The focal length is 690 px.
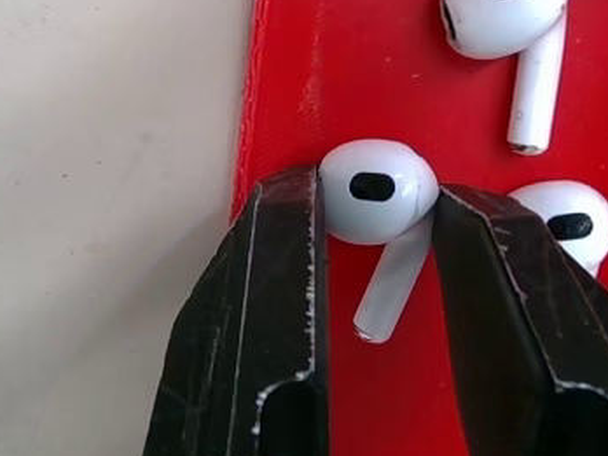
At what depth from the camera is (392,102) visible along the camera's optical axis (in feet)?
0.335

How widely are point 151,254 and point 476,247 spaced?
52 mm

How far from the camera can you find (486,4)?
9.0 centimetres

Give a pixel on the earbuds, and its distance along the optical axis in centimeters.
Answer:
[374, 189], 9.3 centimeters

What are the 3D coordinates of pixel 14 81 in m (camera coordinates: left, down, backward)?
(0.041, -0.021, -0.099)

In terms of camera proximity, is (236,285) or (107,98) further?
(107,98)

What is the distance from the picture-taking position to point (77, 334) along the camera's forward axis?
112mm

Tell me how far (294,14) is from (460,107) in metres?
0.029

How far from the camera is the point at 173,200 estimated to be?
0.350ft

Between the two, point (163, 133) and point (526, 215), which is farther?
point (163, 133)

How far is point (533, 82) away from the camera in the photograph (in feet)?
0.320

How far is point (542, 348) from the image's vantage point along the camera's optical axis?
65 millimetres

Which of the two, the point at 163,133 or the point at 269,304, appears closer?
the point at 269,304

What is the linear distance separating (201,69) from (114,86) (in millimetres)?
13

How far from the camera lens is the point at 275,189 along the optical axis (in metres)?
0.088

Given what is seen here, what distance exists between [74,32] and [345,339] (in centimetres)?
6.2

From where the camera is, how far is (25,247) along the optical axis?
10.7 cm

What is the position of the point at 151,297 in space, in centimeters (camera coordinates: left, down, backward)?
(2.4, 1.1, -11.1)
